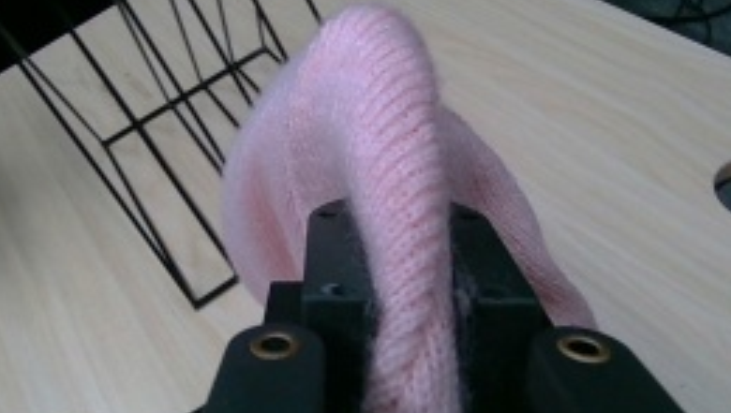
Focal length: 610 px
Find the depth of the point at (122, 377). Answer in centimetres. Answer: 36.0
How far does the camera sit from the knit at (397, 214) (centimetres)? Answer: 8.3
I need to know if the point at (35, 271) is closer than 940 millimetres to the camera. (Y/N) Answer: Y
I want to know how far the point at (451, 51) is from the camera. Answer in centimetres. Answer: 48.0
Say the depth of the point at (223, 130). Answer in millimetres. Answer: 471
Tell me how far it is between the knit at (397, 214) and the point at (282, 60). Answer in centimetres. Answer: 45.0
